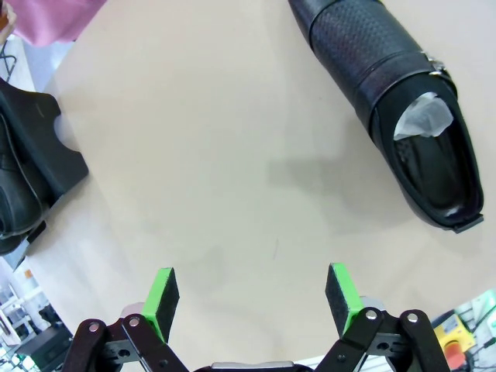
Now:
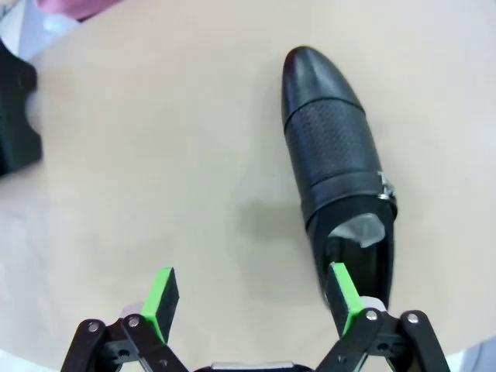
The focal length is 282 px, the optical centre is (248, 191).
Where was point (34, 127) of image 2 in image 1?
[70, 147]
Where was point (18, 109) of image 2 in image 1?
[48, 137]
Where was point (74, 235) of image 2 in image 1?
[143, 233]
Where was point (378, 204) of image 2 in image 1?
[432, 81]
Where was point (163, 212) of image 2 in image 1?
[221, 176]
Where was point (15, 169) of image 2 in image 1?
[66, 191]
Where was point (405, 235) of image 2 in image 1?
[472, 121]
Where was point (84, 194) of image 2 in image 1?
[139, 188]
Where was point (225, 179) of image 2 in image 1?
[270, 119]
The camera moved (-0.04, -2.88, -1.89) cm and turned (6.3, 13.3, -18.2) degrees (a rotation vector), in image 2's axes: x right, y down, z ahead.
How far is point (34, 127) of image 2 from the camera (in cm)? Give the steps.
In image 1: (70, 147)
Lens distortion: too large to triangulate
Estimated depth ~ 34.9 cm
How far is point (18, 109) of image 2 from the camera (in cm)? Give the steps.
In image 1: (48, 137)
Lens distortion: too large to triangulate
Estimated depth ~ 29.9 cm
